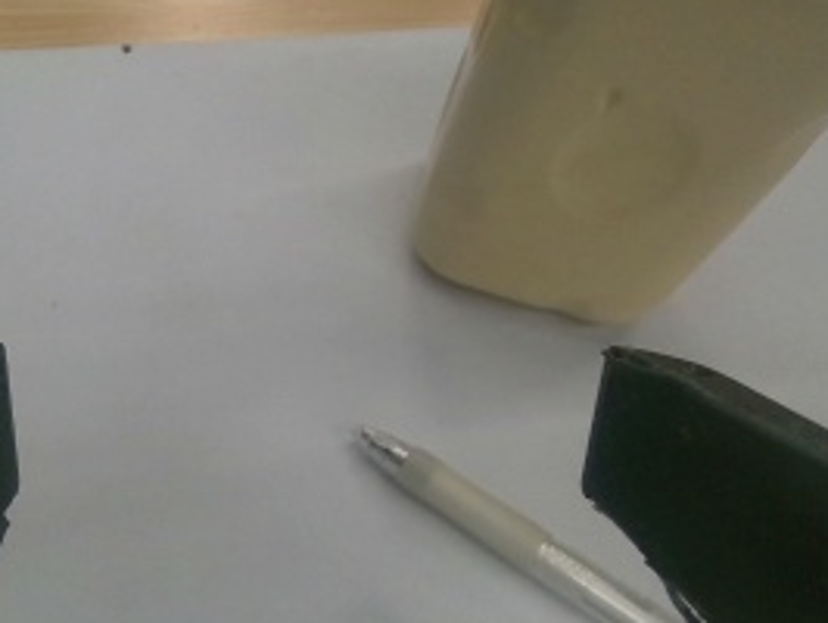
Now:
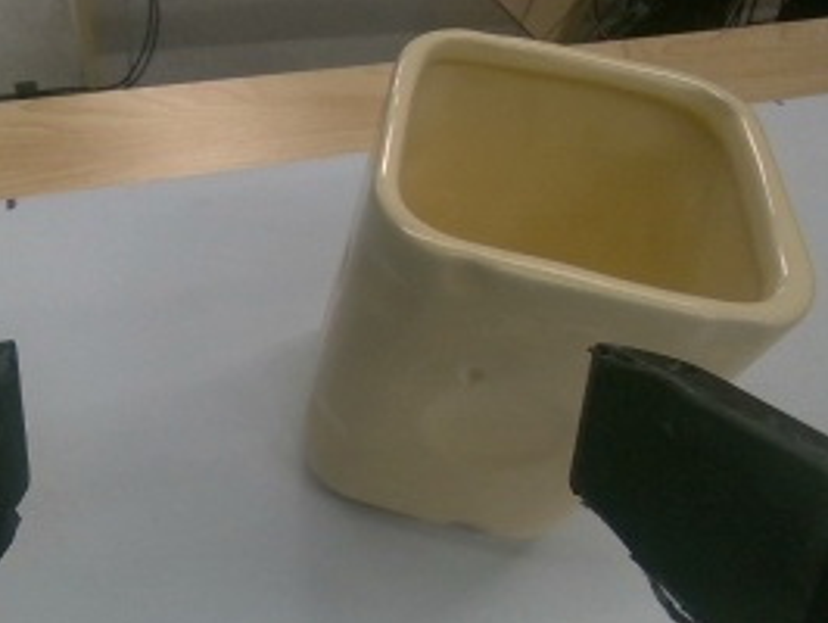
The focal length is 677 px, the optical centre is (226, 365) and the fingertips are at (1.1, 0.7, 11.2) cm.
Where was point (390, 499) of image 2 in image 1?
[502, 280]
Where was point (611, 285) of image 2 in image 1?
out of view
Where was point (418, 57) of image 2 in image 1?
out of view
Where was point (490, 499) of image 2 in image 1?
[605, 266]
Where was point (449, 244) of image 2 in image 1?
out of view
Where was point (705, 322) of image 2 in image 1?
out of view
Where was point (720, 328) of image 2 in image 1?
out of view
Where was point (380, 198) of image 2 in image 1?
out of view
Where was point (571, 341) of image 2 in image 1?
[713, 45]
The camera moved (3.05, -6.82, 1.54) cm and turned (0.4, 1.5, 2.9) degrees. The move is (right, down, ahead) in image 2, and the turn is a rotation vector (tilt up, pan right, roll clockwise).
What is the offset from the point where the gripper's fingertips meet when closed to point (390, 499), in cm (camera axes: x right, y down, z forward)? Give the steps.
Same point in image 1: (502, 280)
Lens distortion: small
Without the rotation = (502, 280) rotated by (-0.4, -1.5, -2.9) degrees = (477, 272)
Shift in y = 272 - 499 = -227 px
Pixels from centre = 272 - 365 = -93 px
Depth = (focal length · move down - pixels from centre · move ahead) / shift = (677 · (-6.82) - (-93) · 1.54) / (-227) = (-4617.14 - (-143.22)) / (-227) = -4473.92 / (-227) = 19.7 cm
Right of the camera = (x - centre x) · depth / focal length = (390 - 226) · 19.7 / 677 = 4.8 cm
Down from the camera = (y - centre y) · depth / focal length = (499 - 365) · 19.7 / 677 = 3.9 cm
Offset = (right, down, depth) - fingertips = (4.8, 3.9, 19.7) - (1.1, 0.7, 11.2) = (3.7, 3.2, 8.5) cm
Would closing now pinch that exact spot? no
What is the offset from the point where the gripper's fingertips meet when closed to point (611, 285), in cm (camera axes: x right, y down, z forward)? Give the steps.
Same point in image 1: out of view, so can't triangulate
Depth ≈ 12.1 cm
Right of the camera = (x - centre x) · depth / focal length = (611 - 226) · 12.1 / 677 = 6.9 cm
Down from the camera = (y - centre y) · depth / focal length = (285 - 365) · 12.1 / 677 = -1.4 cm
Offset = (right, down, depth) - fingertips = (6.9, -1.4, 12.1) - (1.1, 0.7, 11.2) = (5.8, -2.1, 0.9) cm
Would closing now pinch that exact spot? no
